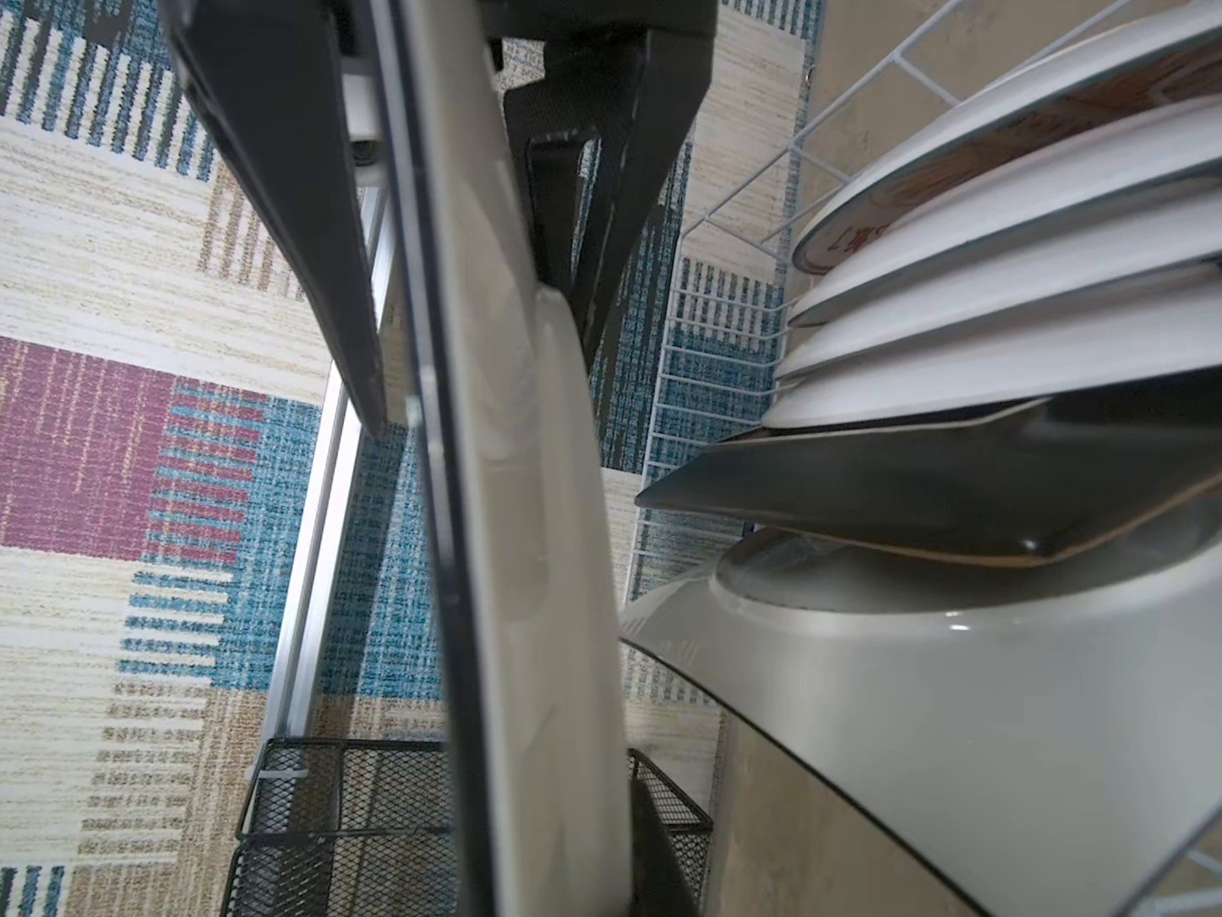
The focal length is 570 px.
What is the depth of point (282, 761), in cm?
40.4
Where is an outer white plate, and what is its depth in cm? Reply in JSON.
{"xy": [1207, 323], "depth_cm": 13.5}
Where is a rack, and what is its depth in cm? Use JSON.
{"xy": [722, 344], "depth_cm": 57.4}
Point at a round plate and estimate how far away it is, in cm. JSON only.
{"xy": [1083, 87], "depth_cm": 15.1}
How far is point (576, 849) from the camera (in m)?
0.066
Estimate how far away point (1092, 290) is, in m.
0.146
